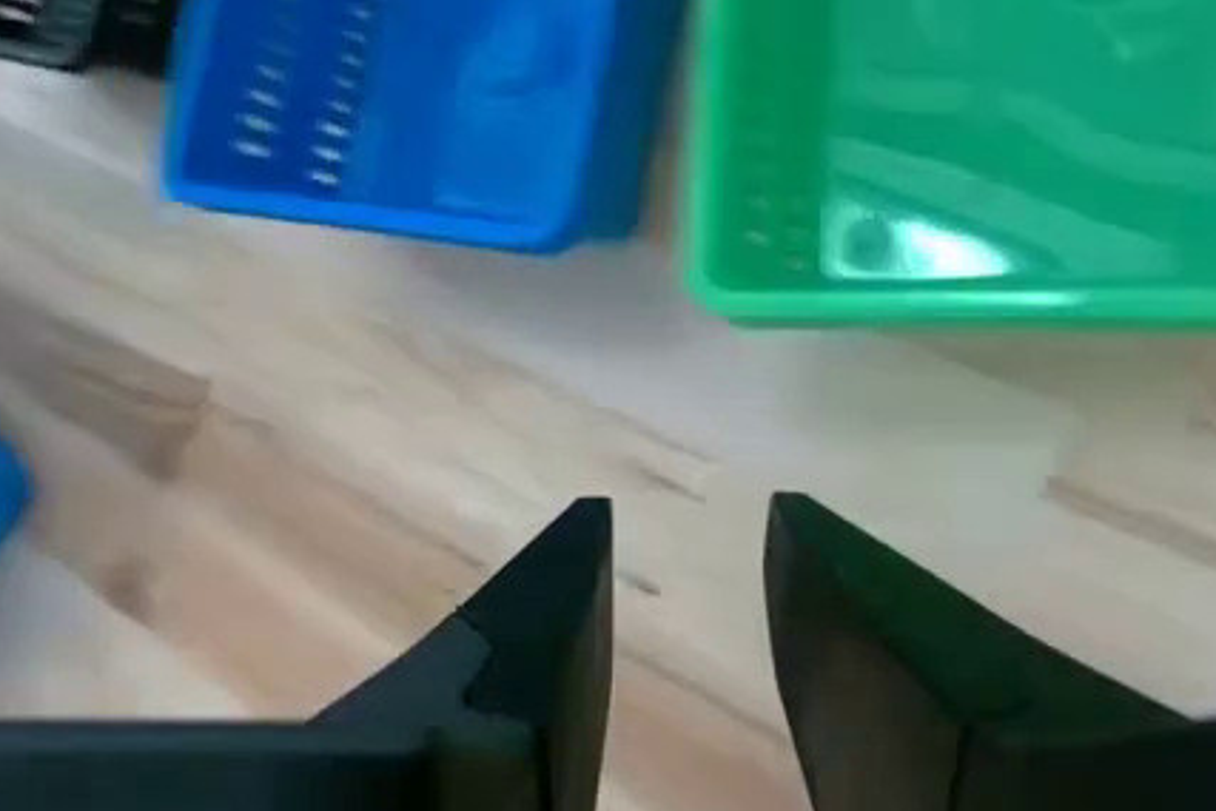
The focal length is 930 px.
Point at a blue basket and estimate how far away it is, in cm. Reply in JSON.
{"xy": [431, 27], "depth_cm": 27.7}
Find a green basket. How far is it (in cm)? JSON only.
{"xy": [1100, 92], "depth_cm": 20.6}
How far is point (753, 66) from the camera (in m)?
0.182
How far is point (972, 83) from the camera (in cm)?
21.7
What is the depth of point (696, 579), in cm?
23.1
